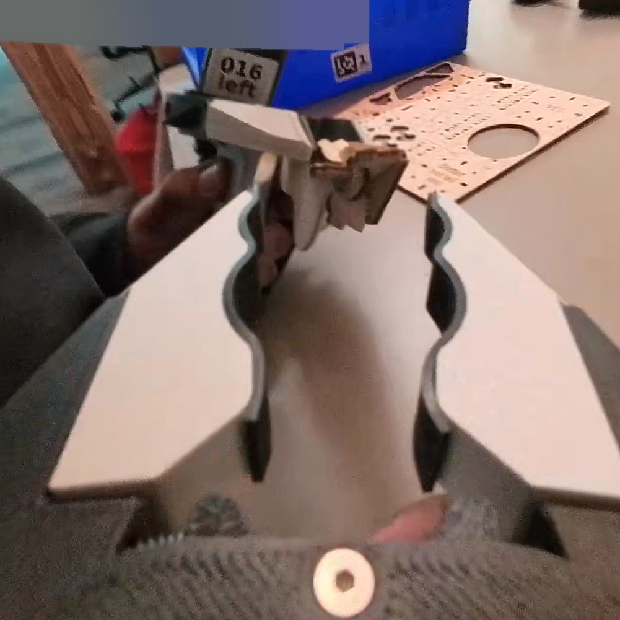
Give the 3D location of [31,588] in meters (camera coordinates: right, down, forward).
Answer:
(-0.029, 0.028, 0.060)

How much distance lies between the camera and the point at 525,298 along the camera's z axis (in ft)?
0.30

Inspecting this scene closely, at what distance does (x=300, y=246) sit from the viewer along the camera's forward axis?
0.751 ft

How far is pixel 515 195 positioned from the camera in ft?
1.03

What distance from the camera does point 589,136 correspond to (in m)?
0.34

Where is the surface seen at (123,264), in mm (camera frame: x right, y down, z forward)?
(-101, -29, 280)

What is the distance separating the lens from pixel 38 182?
2209mm

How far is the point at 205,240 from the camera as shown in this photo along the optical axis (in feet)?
0.36

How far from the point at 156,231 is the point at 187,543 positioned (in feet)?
0.73

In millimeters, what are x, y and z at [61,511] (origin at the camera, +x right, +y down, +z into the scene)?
(-29, 23, 66)

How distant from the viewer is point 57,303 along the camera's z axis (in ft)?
0.77

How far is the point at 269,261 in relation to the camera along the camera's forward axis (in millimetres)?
265

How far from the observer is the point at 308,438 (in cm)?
23.5
